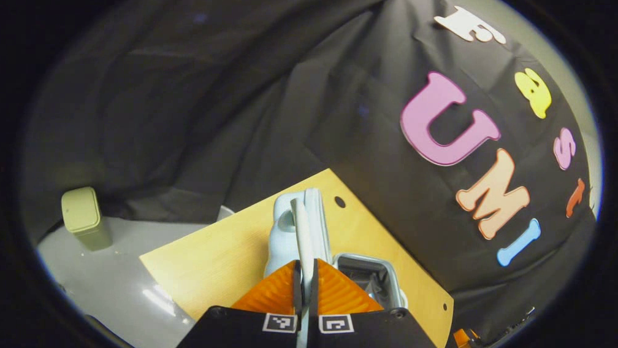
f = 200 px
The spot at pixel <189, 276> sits 22.8 centimeters from the camera.
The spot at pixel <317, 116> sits 79.8 centimeters from the camera.
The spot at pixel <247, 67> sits 54.0 centimeters from the camera.
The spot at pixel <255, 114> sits 80.1 centimeters from the camera.
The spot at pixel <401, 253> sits 70.6 centimeters from the camera.
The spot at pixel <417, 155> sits 63.4 centimeters from the camera.
